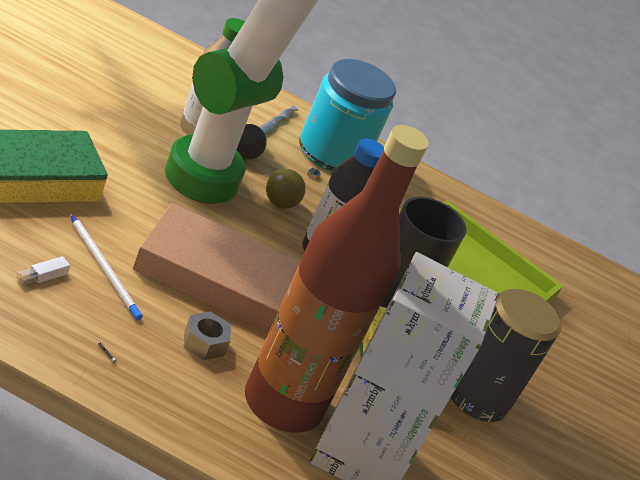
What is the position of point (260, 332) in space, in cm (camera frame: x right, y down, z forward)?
(-5.6, 8.8, 116.7)

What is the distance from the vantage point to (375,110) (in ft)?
4.489

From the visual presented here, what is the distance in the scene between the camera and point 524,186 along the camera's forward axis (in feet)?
11.102

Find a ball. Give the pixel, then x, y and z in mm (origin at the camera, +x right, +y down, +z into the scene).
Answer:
(285, 188), at (-36, -54, 1301)

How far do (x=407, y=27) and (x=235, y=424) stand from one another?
2956mm

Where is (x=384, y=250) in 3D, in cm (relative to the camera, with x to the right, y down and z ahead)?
(5.1, 0.8, 97.1)

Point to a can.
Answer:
[507, 355]

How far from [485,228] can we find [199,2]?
2311mm

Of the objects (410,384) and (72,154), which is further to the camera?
(72,154)

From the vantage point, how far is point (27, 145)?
3.950 ft

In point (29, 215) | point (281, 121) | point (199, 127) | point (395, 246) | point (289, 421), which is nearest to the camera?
point (395, 246)

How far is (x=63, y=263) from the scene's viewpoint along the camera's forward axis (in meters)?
1.129

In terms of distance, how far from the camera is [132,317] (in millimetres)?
1123

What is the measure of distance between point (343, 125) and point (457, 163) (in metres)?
2.015

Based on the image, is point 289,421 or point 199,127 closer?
point 289,421

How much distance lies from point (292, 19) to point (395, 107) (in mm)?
2335

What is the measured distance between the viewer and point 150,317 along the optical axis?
3.712ft

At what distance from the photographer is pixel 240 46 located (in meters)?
1.191

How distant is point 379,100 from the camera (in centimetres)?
135.9
